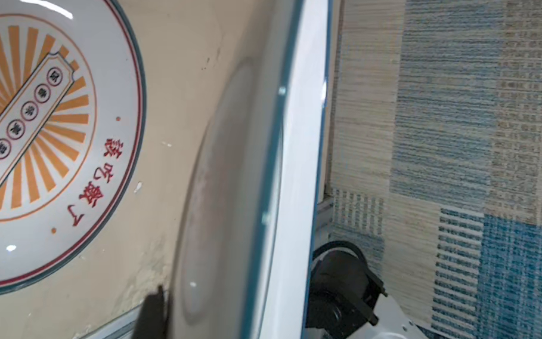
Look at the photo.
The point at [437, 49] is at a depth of 30.0 inches.
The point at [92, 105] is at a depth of 11.2 inches.
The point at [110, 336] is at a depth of 14.5 inches.
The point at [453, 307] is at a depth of 32.5 inches.
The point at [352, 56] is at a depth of 32.7 inches.
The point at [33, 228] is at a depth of 10.3 inches.
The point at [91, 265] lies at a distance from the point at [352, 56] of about 25.8 inches.
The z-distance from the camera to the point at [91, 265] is 12.9 inches.
